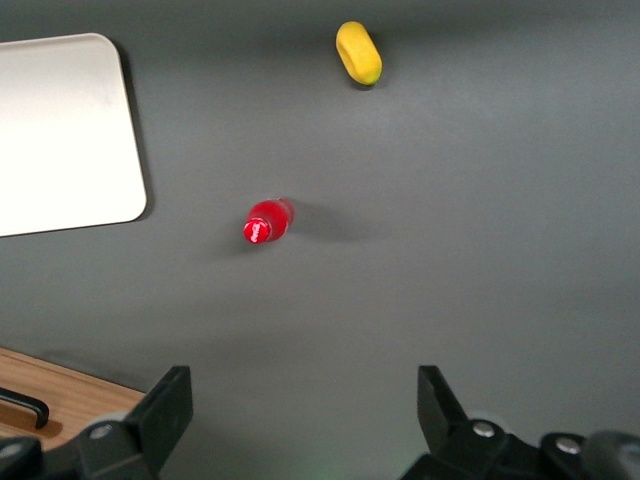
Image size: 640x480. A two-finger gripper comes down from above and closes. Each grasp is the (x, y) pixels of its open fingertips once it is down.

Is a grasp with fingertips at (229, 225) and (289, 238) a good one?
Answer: Yes

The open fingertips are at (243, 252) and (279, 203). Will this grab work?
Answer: Yes

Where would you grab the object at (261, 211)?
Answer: [[253, 205], [275, 245]]

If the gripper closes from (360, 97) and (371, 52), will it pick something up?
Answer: No

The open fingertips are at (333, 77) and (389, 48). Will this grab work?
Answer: Yes

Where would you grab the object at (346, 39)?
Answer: [[337, 64], [378, 45]]

